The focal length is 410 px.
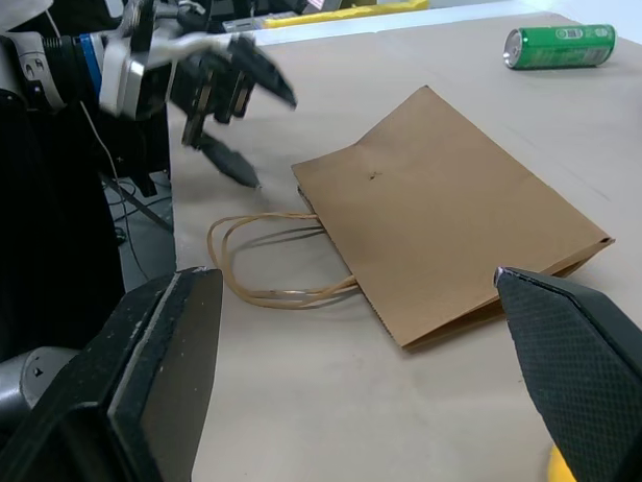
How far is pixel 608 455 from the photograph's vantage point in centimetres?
6.4

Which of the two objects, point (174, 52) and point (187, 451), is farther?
point (174, 52)

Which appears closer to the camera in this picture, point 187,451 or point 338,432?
point 187,451

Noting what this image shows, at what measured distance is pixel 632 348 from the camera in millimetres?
63

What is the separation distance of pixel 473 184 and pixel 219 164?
206mm

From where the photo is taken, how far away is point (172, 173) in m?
0.413

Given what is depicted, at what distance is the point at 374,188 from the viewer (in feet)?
1.098

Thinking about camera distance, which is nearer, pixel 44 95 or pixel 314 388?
pixel 314 388

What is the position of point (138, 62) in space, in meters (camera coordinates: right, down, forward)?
(-0.121, -0.119, 0.268)

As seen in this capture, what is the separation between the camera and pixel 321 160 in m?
0.363

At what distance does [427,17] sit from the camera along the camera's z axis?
0.823 m

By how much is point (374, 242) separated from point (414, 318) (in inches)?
2.78

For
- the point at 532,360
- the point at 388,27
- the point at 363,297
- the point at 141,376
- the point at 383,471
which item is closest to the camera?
the point at 141,376

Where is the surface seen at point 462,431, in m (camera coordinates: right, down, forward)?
(0.074, 0.100, 0.216)

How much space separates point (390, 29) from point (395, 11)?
0.167m

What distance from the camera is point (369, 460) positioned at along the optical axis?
0.679 feet

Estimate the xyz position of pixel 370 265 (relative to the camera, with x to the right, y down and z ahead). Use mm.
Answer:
(34, 17, 282)

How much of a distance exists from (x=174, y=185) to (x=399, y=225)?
0.226m

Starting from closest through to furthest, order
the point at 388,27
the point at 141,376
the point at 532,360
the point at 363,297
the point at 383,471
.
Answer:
1. the point at 141,376
2. the point at 532,360
3. the point at 383,471
4. the point at 363,297
5. the point at 388,27

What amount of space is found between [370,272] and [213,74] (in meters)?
0.192

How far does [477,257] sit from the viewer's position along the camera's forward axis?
10.21 inches

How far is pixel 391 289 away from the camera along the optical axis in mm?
264
